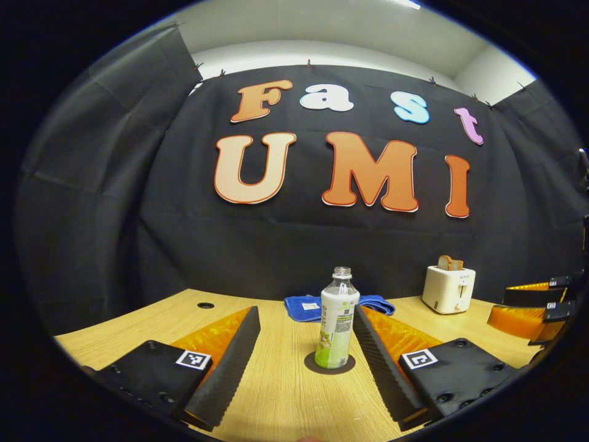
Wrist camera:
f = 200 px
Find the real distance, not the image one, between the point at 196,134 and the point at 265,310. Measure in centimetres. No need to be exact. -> 82 centimetres
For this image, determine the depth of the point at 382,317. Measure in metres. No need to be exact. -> 0.11 metres
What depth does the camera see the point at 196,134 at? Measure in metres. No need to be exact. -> 0.69 metres
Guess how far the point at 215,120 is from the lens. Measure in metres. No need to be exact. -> 0.72 metres
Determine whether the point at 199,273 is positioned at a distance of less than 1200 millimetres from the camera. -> Yes
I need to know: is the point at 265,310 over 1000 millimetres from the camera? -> No
